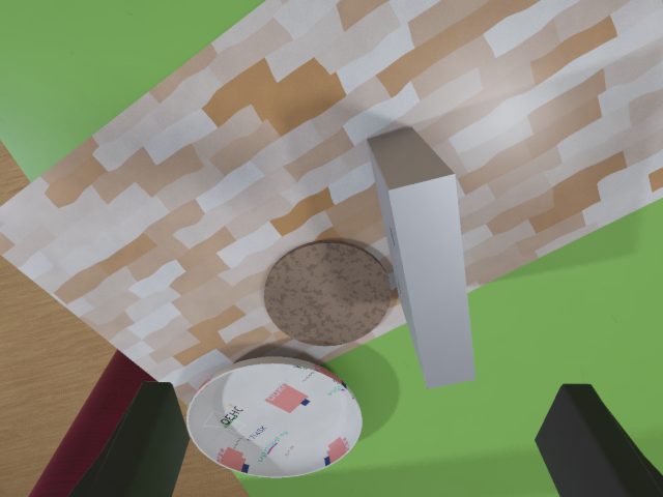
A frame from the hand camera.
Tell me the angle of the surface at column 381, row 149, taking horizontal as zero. 90°
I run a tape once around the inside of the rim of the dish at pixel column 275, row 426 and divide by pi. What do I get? 129 mm
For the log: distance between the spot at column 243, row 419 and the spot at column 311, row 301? 131 mm
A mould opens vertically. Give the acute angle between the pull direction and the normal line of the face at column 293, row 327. 0°
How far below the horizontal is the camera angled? 60°
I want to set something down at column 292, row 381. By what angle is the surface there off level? 0°
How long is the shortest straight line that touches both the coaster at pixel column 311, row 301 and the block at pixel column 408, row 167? 4 mm
